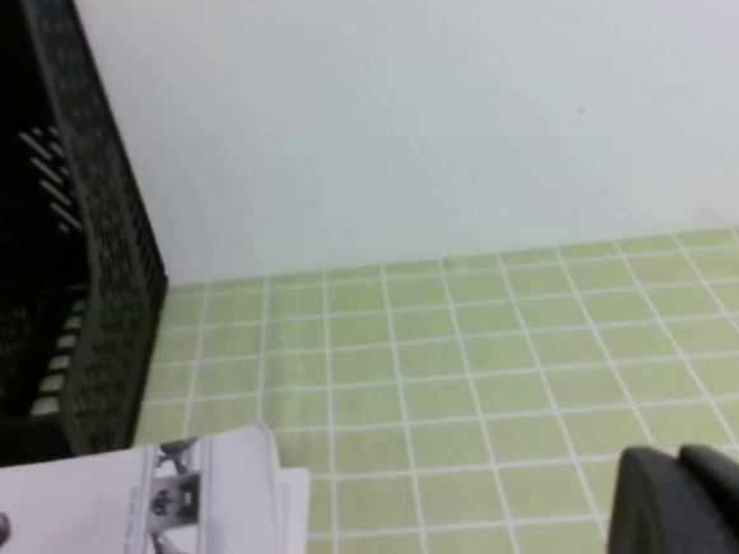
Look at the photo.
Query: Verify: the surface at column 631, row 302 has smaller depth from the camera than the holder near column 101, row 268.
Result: nope
